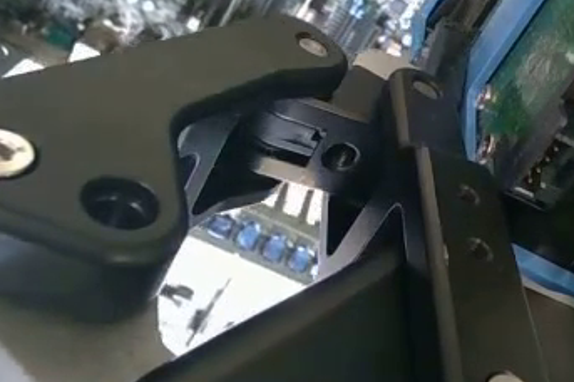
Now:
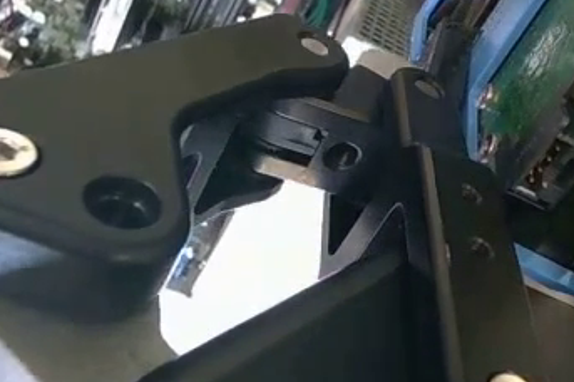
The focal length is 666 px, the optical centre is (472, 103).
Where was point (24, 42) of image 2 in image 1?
hidden
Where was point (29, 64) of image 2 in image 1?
hidden
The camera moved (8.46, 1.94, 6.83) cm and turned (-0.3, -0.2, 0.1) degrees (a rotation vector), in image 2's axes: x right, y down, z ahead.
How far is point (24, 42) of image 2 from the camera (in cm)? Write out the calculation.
In image 1: hidden, so can't triangulate
Estimated depth ≈ 47.4 cm
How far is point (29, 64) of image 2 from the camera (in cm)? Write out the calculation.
In image 1: hidden, so can't triangulate
Estimated depth ≈ 47.7 cm
